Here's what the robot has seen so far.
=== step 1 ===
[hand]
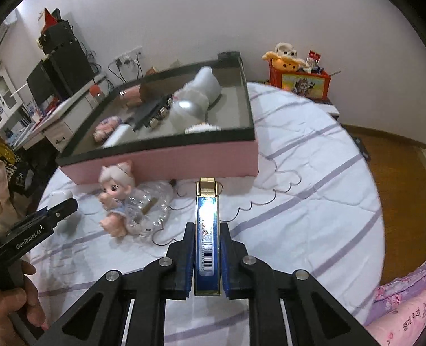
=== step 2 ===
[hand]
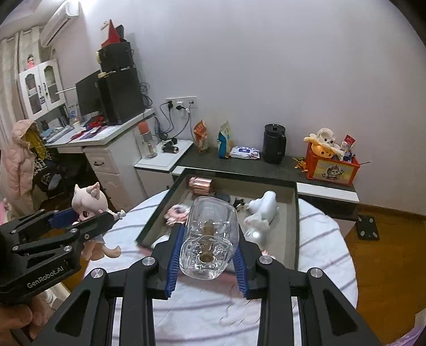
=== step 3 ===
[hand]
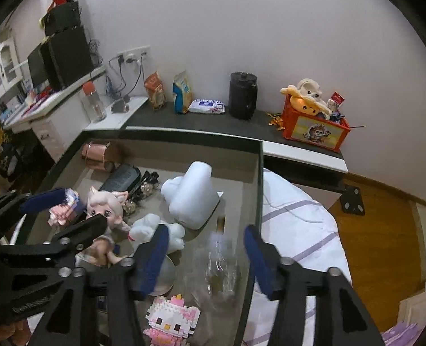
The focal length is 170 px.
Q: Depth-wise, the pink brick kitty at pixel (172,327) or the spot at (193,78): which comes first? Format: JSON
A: {"estimate": "pink brick kitty at pixel (172,327)"}
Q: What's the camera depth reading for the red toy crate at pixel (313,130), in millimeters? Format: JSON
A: {"estimate_mm": 707}
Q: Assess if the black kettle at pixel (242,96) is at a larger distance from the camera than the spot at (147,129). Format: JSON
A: {"estimate": true}
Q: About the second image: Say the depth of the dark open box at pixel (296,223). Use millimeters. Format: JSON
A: {"estimate_mm": 294}
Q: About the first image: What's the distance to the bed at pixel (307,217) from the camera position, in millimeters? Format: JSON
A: {"estimate_mm": 136}
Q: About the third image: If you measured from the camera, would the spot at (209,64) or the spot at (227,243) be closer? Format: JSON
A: {"estimate": "spot at (227,243)"}
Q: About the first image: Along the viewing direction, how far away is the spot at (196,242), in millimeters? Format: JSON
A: {"estimate_mm": 97}
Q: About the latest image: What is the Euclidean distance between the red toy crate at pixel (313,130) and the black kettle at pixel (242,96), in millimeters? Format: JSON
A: {"estimate_mm": 371}
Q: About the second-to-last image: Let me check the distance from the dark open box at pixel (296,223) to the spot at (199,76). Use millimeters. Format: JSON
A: {"estimate_mm": 1067}
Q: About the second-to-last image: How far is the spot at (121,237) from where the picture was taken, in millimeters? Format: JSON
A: {"estimate_mm": 340}
